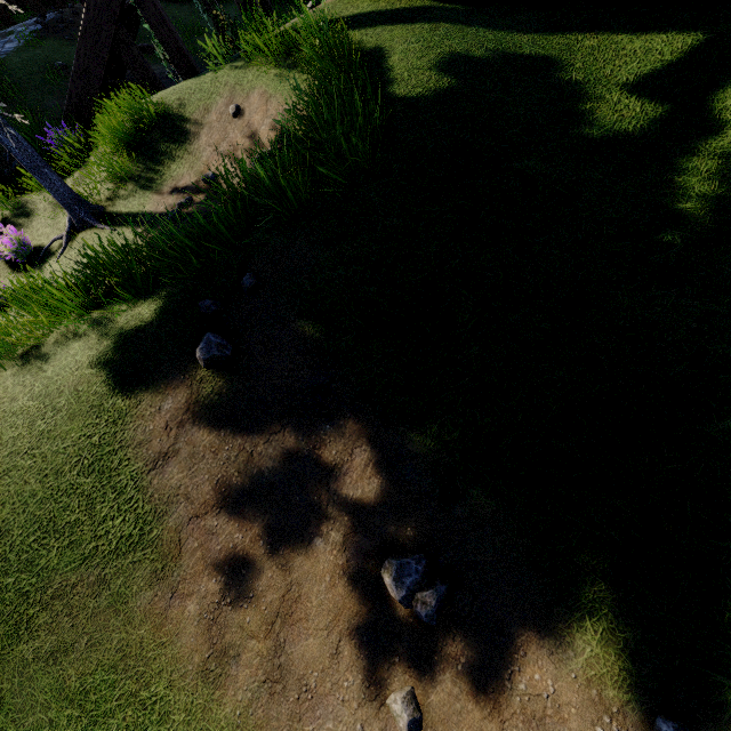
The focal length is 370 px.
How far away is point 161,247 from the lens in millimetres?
3809

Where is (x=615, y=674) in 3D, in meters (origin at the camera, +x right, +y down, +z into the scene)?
(1.19, 1.48, 1.75)

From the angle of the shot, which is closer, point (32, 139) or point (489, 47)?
point (489, 47)

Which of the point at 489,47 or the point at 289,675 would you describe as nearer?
the point at 289,675

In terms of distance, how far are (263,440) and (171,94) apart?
276 inches

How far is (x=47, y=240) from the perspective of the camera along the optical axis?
21.9 feet

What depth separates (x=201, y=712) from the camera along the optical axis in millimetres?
2369

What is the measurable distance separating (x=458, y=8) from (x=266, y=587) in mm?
6808

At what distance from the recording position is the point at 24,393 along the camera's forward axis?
363 cm

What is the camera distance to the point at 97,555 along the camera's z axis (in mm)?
2910

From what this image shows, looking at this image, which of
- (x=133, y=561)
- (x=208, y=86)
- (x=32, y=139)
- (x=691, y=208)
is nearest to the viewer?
(x=133, y=561)

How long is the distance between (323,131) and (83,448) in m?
3.87

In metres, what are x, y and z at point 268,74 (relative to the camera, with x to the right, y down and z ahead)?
(-1.49, -4.48, 5.64)

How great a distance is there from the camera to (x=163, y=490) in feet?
9.86

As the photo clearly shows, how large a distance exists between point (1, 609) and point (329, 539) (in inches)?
106

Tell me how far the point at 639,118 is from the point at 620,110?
0.67 ft

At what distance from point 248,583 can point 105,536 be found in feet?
4.29

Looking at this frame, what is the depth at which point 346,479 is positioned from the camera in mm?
2770

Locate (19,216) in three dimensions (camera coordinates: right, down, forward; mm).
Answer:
(-6857, -2958, 7254)

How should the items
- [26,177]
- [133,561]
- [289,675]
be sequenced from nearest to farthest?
[289,675] → [133,561] → [26,177]

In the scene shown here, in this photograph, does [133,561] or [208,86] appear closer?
[133,561]

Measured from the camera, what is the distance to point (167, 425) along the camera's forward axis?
319cm

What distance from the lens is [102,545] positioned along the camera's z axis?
293 centimetres
